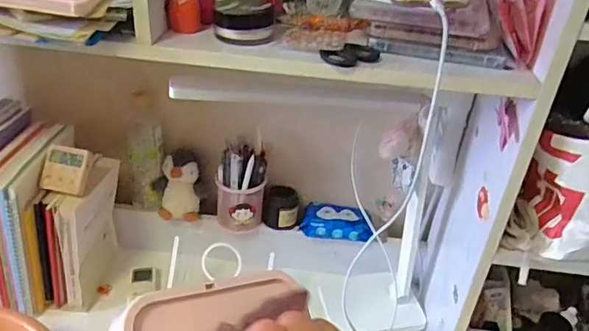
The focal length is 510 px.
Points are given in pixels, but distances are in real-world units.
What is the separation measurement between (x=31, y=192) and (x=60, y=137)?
0.112m

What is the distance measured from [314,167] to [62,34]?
1.731 feet

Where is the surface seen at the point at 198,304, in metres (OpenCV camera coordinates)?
(-0.059, 0.085, 0.311)

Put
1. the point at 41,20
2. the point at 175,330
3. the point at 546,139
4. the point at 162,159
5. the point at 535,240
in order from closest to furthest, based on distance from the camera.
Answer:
the point at 175,330 → the point at 41,20 → the point at 546,139 → the point at 535,240 → the point at 162,159

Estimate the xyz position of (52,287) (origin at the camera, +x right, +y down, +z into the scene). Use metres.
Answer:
(-0.391, 0.198, 0.822)

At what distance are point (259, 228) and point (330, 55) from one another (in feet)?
1.562

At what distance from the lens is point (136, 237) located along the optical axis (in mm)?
948

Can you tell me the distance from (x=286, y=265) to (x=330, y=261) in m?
0.080

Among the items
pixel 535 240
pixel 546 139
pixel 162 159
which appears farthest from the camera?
pixel 162 159

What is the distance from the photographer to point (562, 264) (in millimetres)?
609

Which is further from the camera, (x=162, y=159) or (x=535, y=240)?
(x=162, y=159)

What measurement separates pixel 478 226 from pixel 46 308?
0.686m

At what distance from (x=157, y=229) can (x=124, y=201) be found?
7.9cm

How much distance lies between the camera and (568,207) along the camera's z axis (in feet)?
1.905

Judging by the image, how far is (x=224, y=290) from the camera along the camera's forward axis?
322mm

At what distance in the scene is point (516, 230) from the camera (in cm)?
62.2

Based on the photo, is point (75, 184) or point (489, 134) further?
point (75, 184)

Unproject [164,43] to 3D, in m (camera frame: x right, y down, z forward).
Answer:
(-0.137, -0.128, 0.536)

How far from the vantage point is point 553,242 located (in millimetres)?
609

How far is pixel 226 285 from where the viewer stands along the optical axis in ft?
1.065

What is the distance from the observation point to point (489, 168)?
0.631m

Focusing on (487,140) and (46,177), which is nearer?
(487,140)

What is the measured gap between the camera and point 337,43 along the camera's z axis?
0.542 metres
